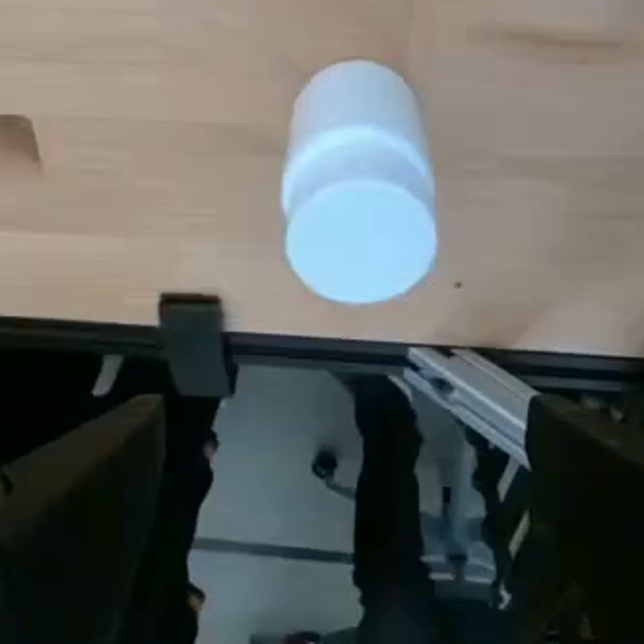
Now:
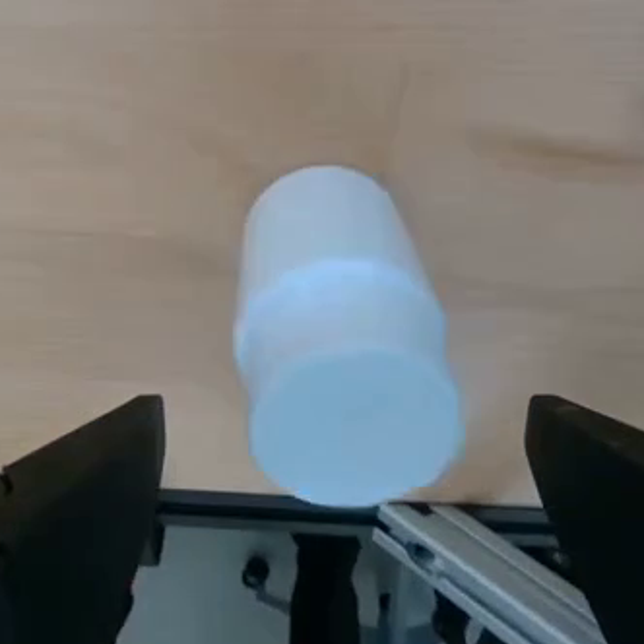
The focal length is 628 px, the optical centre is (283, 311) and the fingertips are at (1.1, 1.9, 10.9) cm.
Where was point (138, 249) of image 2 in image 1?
[215, 135]
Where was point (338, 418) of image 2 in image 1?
[352, 236]
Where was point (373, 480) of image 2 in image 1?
[372, 278]
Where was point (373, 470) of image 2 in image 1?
[371, 270]
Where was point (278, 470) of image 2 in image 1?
[313, 276]
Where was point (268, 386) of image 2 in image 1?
[300, 211]
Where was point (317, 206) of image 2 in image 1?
[343, 90]
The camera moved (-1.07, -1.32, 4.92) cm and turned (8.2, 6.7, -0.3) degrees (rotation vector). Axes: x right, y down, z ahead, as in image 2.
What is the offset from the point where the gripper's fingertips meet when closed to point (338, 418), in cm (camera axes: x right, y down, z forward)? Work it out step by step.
Match in image 1: (352, 236)
Lens distortion: small
With the camera's turn undone = (352, 236) rotated by (-8.2, -6.7, 0.3) degrees = (278, 327)
Disparity in y = 327 - 418 = -91 px
Pixels from centre = 327 - 311 = 16 px
Depth = (focal length · move down - pixels from centre · move ahead) / disparity = (628 · (-1.32) - 16 · 4.92) / (-91) = (-828.96 - 78.72) / (-91) = -907.68 / (-91) = 10.0 cm
Right of the camera = (x - centre x) · depth / focal length = (338 - 283) · 10.0 / 628 = 0.9 cm
Down from the camera = (y - centre y) · depth / focal length = (418 - 311) · 10.0 / 628 = 1.7 cm
Offset = (right, down, depth) - fingertips = (0.9, 1.7, 10.0) - (1.1, 1.9, 10.9) = (-0.2, -0.2, -0.9) cm
Is that point where the fingertips would close? yes
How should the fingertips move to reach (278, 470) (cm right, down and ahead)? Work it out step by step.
Match in image 1: (313, 276)
Lens distortion: small
With the camera's turn undone = (313, 276) rotated by (-8.2, -6.7, 0.3) degrees = (239, 366)
Disparity in y = 366 - 470 = -104 px
Pixels from centre = 366 - 311 = 55 px
Depth = (focal length · move down - pixels from centre · move ahead) / disparity = (628 · (-1.32) - 55 · 4.92) / (-104) = (-828.96 - 270.6) / (-104) = -1099.56 / (-104) = 10.6 cm
Right of the camera = (x - centre x) · depth / focal length = (278 - 283) · 10.6 / 628 = -0.1 cm
Down from the camera = (y - centre y) · depth / focal length = (470 - 311) · 10.6 / 628 = 2.7 cm
Offset = (right, down, depth) - fingertips = (-0.1, 2.7, 10.6) - (1.1, 1.9, 10.9) = (-1.2, 0.8, -0.3) cm
Is that point where the fingertips would close? yes
